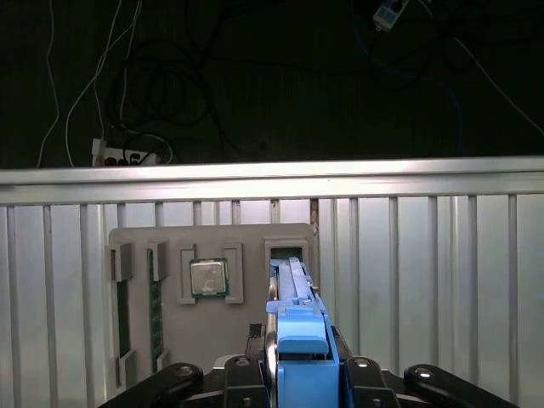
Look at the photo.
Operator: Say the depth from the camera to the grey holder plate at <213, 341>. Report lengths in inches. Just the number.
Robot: 13.2
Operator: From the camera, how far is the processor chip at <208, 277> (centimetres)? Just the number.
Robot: 32.5
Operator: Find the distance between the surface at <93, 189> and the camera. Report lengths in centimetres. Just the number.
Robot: 34.8
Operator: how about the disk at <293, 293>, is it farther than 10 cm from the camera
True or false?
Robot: true
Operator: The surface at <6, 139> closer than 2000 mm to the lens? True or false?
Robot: true
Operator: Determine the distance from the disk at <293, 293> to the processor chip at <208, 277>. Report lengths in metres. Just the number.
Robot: 0.174
